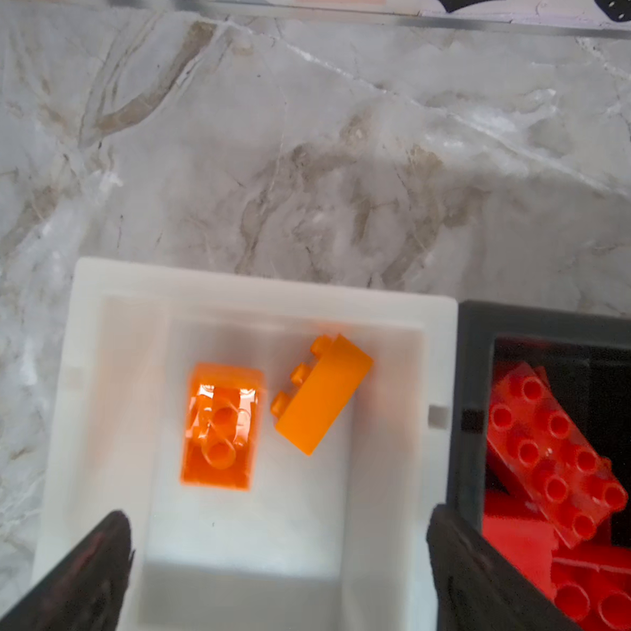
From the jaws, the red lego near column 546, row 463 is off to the right as seen in the photo.
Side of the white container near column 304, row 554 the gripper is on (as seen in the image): left
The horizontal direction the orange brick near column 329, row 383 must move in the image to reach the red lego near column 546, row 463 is right.
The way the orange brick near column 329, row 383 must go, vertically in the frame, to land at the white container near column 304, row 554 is down.
